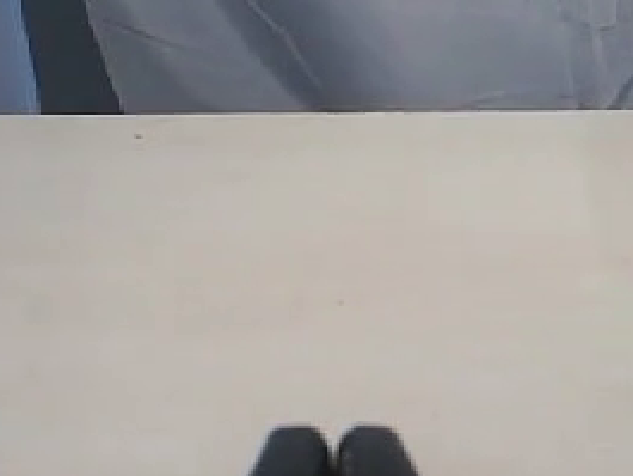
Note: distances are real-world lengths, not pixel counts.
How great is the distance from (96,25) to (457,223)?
1.638 feet

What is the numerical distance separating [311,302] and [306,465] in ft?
1.357

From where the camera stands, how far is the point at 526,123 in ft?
2.214

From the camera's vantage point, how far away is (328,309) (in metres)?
0.513

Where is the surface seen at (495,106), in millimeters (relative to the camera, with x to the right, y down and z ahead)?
(133, -98, 871)

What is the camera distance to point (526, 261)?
0.541 m

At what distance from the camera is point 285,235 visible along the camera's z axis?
1.882 feet

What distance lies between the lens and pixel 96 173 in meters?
0.645

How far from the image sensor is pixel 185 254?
562 millimetres

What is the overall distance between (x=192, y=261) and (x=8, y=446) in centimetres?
14.0

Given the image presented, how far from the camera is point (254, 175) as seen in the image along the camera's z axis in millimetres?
633

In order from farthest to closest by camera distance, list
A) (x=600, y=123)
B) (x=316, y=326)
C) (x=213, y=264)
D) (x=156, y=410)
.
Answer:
(x=600, y=123) > (x=213, y=264) > (x=316, y=326) > (x=156, y=410)

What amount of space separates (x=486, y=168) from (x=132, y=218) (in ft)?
0.617

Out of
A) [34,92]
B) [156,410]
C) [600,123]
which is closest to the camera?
[156,410]

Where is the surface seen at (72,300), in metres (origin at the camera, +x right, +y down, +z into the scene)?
(-0.109, 0.028, 0.530)

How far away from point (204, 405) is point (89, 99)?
1.980ft

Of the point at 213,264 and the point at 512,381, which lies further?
the point at 213,264

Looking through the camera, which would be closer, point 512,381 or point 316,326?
point 512,381

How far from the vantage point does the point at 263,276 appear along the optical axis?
0.541 meters

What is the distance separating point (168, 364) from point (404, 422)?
10.3 cm

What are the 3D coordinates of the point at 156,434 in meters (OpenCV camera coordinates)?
(-0.060, 0.073, 0.446)

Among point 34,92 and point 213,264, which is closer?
point 213,264

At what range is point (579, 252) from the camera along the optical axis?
0.547m
